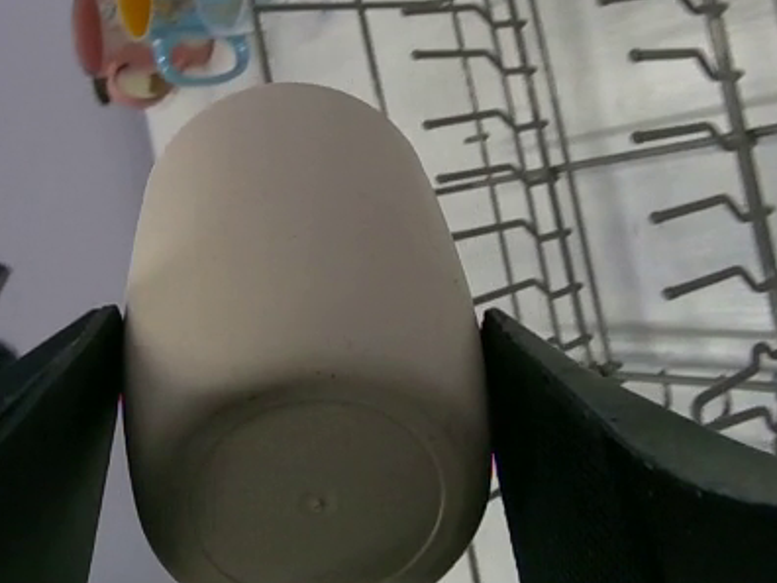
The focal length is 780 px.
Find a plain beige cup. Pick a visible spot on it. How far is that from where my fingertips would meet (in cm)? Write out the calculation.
Where the fingertips would meet: at (298, 277), depth ~ 14.9 cm
Plain beige cup: at (305, 397), depth ~ 10.2 cm
Ahead = object depth - fingertip depth = 10.2 - 14.9 = -4.7 cm
Right of the fingertips ~ 0.1 cm
Down from the fingertips ~ 1.0 cm
Straight-line distance = sqrt(ahead**2 + right**2 + down**2) = sqrt((-4.7)**2 + 0.1**2 + 1.0**2) = 4.8 cm
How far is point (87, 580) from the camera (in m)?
0.108
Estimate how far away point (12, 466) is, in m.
0.080
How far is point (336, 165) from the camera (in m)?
0.133
